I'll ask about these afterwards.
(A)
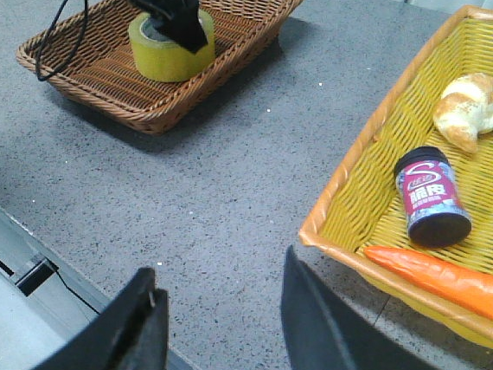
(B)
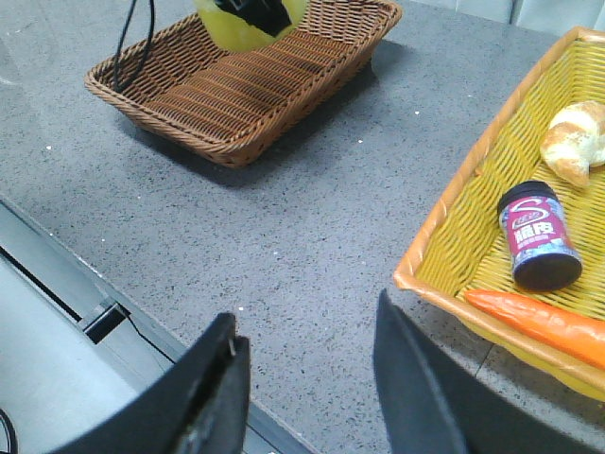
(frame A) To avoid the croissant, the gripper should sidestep left.
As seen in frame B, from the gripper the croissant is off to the right.
